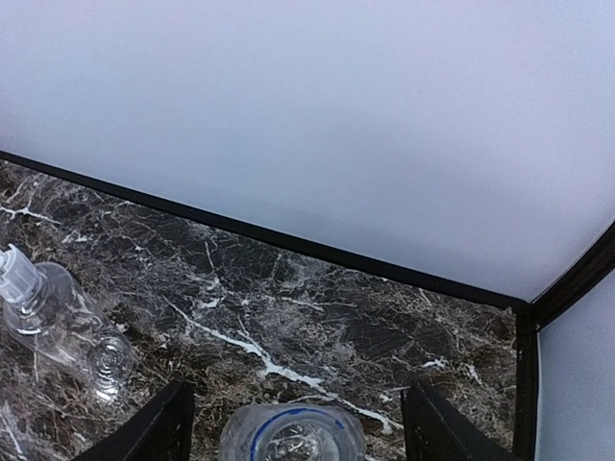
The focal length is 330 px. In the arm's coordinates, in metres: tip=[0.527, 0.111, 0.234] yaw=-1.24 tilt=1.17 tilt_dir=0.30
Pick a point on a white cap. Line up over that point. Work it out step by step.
White cap: pixel (17, 273)
Where the gripper would land: (283, 447)
Offset right in the image: about -0.175 m
Offset up in the image: about 0.059 m
Image right, in the arm's axes = (cos(yaw), sin(yaw)) = (cos(-1.24), sin(-1.24)) = (0.325, -0.946)
Image up, in the arm's axes = (-sin(yaw), cos(yaw)) = (0.946, 0.325)
Move = offset right * image right + offset up * image up = -0.175 * (0.325, -0.946) + 0.059 * (0.946, 0.325) = (-0.001, 0.185) m
Target = tip + move = (0.527, 0.111) + (-0.001, 0.185) = (0.526, 0.296) m
Length of the move = sqrt((-0.001)^2 + 0.185^2) = 0.185 m
Lined up to begin with (within 0.02 m)? 0.185 >= 0.02, so no
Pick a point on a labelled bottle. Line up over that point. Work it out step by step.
Labelled bottle: pixel (52, 317)
Where the gripper would land: (283, 447)
Offset right in the image: about -0.170 m
Offset up in the image: about 0.053 m
Image right, in the arm's axes = (cos(yaw), sin(yaw)) = (cos(-1.24), sin(-1.24)) = (0.325, -0.946)
Image up, in the arm's axes = (-sin(yaw), cos(yaw)) = (0.946, 0.325)
Move = offset right * image right + offset up * image up = -0.170 * (0.325, -0.946) + 0.053 * (0.946, 0.325) = (-0.005, 0.178) m
Target = tip + move = (0.527, 0.111) + (-0.005, 0.178) = (0.522, 0.289) m
Length of the move = sqrt((-0.005)^2 + 0.178^2) = 0.178 m
Lined up to begin with (within 0.02 m)? 0.178 >= 0.02, so no
